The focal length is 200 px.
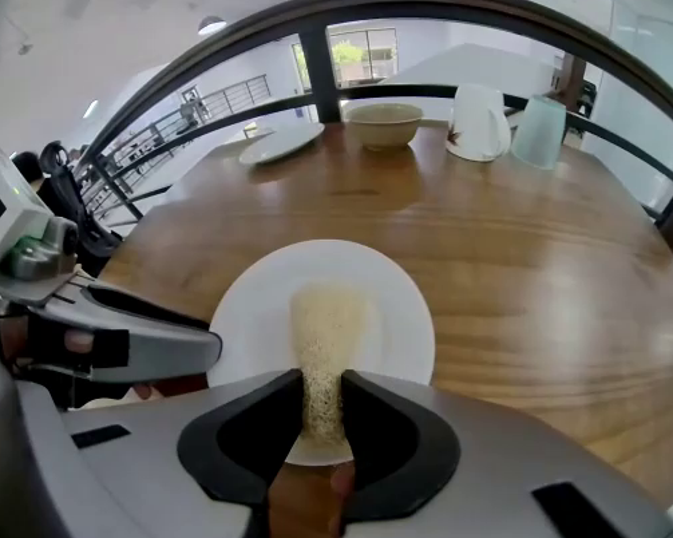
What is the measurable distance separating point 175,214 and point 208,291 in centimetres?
21.5

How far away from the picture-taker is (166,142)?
1.842 ft

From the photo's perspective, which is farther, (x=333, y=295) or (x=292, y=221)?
(x=292, y=221)

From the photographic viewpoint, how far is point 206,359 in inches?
4.21

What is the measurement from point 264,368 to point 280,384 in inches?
1.65

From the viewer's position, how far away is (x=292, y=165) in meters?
0.29

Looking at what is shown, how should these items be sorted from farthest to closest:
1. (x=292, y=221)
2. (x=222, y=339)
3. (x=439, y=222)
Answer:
(x=292, y=221)
(x=439, y=222)
(x=222, y=339)

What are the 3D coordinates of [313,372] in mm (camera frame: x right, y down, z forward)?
(-11, 53, 97)

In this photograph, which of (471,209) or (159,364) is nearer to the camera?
(159,364)

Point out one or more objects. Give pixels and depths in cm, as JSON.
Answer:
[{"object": "sponge", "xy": [327, 328], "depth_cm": 10.6}]

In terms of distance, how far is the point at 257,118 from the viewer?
0.47m

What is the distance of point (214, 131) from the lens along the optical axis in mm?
507

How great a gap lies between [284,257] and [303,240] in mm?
33

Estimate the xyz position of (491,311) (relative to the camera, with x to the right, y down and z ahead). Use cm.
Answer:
(10.8, 2.9, 12.1)

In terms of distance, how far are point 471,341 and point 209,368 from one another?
0.554 feet

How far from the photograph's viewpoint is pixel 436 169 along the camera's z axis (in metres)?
0.23

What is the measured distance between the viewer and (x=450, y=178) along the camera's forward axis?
21.2 centimetres

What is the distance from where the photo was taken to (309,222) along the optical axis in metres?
0.20
